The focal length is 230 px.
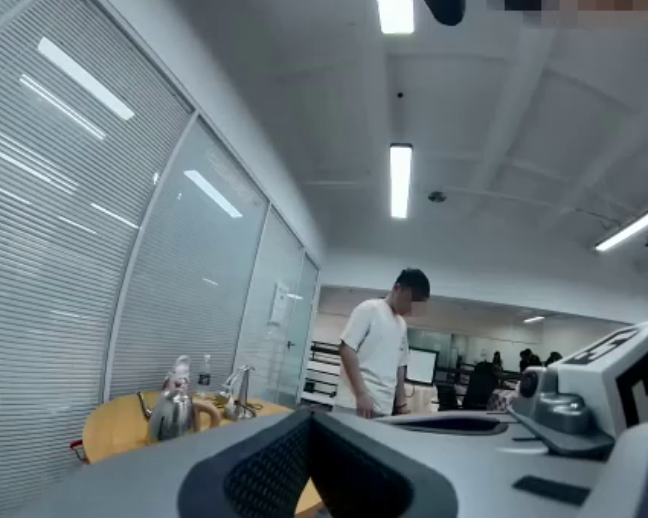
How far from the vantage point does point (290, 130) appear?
8.406 ft

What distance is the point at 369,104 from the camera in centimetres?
240.9

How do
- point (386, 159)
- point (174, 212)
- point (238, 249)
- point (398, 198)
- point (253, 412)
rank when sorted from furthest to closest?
point (386, 159) → point (398, 198) → point (238, 249) → point (174, 212) → point (253, 412)

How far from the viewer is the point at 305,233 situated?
3.202 m

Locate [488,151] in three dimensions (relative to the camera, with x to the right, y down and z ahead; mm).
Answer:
(2096, -1455, 2592)

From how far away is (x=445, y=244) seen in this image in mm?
3973

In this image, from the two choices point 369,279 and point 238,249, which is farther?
point 369,279

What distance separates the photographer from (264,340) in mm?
2252

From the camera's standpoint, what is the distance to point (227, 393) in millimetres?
778

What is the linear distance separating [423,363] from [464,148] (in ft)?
9.162

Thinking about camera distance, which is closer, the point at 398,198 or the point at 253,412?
the point at 253,412

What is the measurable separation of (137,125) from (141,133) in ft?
0.137

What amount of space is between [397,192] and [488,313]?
4.061 m

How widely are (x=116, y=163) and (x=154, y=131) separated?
0.973 feet

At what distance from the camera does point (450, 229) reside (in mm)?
4045

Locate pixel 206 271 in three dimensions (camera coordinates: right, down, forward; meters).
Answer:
(-0.789, 0.068, 1.441)

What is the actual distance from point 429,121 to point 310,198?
181.2 cm

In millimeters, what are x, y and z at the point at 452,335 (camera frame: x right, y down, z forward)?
(2869, 1609, 4547)

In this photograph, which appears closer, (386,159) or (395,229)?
(386,159)

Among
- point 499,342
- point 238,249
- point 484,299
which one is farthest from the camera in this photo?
point 499,342

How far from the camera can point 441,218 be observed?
4054 mm

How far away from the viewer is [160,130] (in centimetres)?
102.8

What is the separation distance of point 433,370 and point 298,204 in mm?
2703
